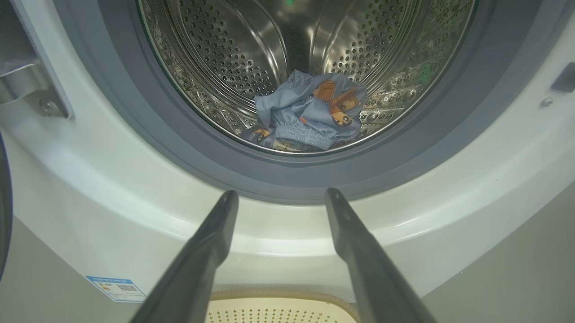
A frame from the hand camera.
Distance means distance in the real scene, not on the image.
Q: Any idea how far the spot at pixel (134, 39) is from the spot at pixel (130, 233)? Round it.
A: Approx. 18 centimetres.
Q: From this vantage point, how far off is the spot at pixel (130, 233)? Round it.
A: Approx. 22 centimetres.
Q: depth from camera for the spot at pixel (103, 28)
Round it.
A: Approx. 13 centimetres.
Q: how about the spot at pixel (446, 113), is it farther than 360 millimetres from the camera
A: No.
